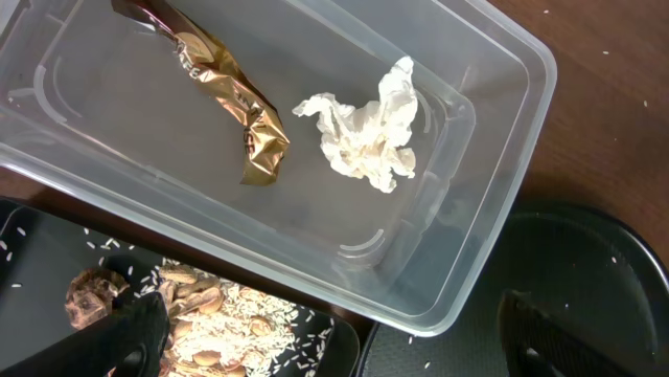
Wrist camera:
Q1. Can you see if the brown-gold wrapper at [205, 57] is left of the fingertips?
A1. yes

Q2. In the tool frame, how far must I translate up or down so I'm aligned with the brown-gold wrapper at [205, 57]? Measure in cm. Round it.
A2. You'd move 5 cm up.

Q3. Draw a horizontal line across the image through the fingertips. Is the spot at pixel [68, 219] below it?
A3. No.

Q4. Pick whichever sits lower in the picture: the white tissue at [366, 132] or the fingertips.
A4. The fingertips are lower in the picture.

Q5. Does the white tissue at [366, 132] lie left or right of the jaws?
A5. Should be right.

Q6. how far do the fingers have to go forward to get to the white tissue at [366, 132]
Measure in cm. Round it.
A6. Roughly 16 cm ahead of the tips.

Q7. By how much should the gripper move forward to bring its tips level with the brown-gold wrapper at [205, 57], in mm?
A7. Around 171 mm to go.

